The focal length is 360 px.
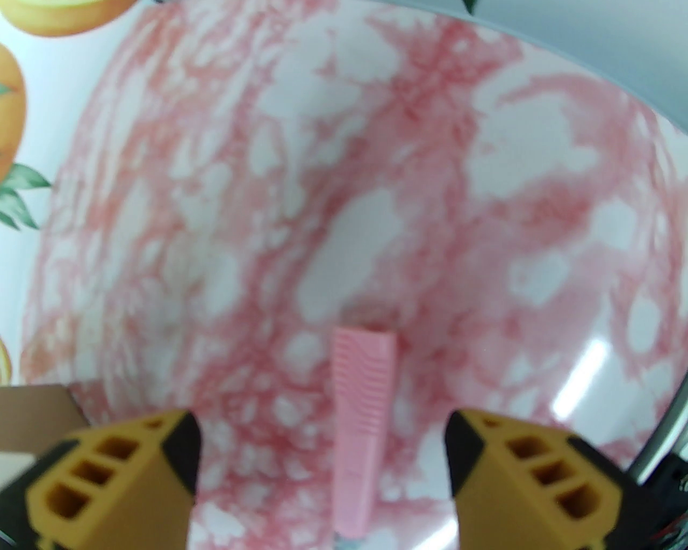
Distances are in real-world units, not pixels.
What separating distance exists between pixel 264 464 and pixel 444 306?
15.7 centimetres

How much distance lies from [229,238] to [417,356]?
0.144 meters

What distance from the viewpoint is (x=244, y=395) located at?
0.724 feet

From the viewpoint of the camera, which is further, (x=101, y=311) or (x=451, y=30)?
(x=101, y=311)

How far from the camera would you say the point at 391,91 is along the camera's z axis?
19.9cm

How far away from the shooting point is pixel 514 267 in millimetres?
161

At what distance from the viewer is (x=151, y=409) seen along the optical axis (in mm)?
261

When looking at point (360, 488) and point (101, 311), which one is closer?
point (360, 488)

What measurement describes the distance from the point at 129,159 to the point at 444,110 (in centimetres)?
29.5

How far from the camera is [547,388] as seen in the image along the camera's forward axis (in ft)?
0.474

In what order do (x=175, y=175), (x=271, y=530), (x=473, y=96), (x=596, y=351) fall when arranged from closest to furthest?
(x=596, y=351)
(x=473, y=96)
(x=271, y=530)
(x=175, y=175)

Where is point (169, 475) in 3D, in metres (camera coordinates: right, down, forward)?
(-0.038, 0.053, 0.069)

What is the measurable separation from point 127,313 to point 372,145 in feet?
0.822

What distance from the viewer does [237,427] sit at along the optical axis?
220mm

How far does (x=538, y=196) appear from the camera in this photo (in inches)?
6.20

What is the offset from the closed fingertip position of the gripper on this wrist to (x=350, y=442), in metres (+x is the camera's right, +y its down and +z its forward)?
(0.014, 0.057, 0.096)

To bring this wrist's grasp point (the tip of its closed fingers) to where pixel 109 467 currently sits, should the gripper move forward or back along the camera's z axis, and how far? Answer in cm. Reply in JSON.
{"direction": "back", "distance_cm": 3.6}

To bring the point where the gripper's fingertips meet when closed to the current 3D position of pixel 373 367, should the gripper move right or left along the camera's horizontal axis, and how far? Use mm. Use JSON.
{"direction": "right", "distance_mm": 25}

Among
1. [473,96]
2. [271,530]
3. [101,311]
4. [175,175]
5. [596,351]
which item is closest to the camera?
[596,351]

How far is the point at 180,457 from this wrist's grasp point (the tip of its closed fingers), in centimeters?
4.2

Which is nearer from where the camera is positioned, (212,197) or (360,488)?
(360,488)

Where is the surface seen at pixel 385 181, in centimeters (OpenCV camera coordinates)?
(3.5, -4.3, 19.5)

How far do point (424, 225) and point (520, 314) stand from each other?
6.9cm

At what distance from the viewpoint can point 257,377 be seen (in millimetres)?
217

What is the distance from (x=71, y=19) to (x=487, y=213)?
57.4cm

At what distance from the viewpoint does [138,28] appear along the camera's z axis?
0.371 metres

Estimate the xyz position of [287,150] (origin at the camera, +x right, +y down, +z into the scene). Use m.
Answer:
(-0.022, -0.070, 0.226)
